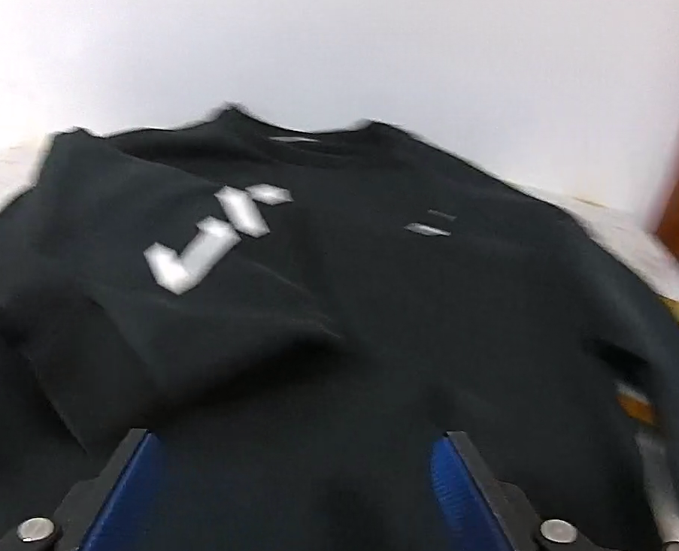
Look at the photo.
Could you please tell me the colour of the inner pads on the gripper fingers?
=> Blue
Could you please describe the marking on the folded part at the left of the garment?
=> It has a white, angular design made of separate geometric pieces.
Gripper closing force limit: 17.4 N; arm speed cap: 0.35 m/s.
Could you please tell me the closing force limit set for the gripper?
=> 17.4 N
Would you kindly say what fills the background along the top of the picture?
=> It is a plain white wall.
How far into the scene is the spot at pixel (280, 404), counting from the camera? Tell me briefly.
=> 240 millimeters, roughly.
